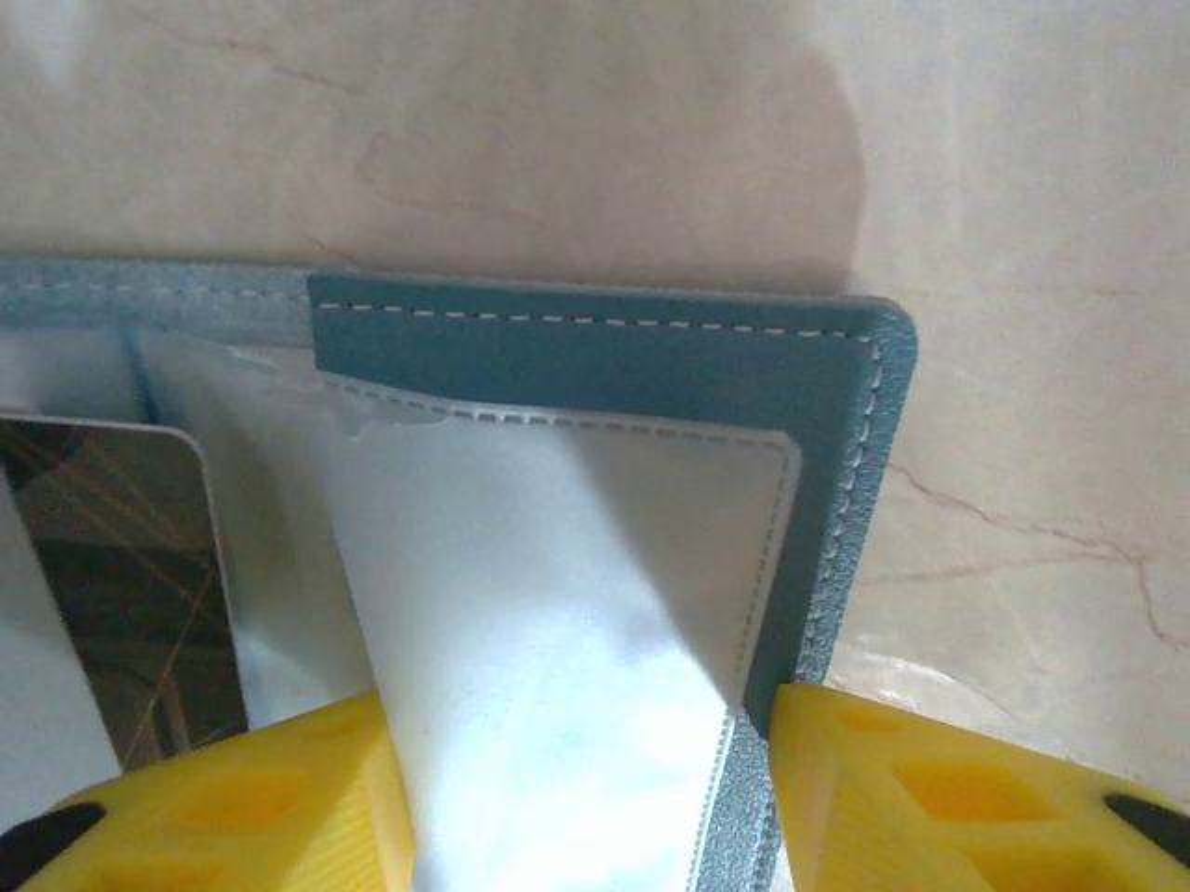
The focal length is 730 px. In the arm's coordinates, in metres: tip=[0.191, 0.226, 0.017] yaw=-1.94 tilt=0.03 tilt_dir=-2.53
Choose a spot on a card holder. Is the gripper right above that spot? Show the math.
Card holder: pixel (616, 344)
Spot straight below the gripper: (598, 723)
Error right in the picture: about 0.002 m
Error up in the picture: about 0.049 m
Picture right, in the arm's axes = (cos(yaw), sin(yaw)) = (cos(-1.94), sin(-1.94)) = (-0.361, -0.933)
Picture up, in the arm's axes = (-sin(yaw), cos(yaw)) = (0.933, -0.361)
Move = error right * picture right + error up * picture up = 0.002 * (-0.361, -0.933) + 0.049 * (0.933, -0.361) = (0.045, -0.020) m
Goal = tip + move = (0.191, 0.226) + (0.045, -0.020) = (0.236, 0.206) m
Distance to move = sqrt(0.045^2 + (-0.020)^2) = 0.049 m
Lined up (within 0.02 m)? 0.049 >= 0.02, so no
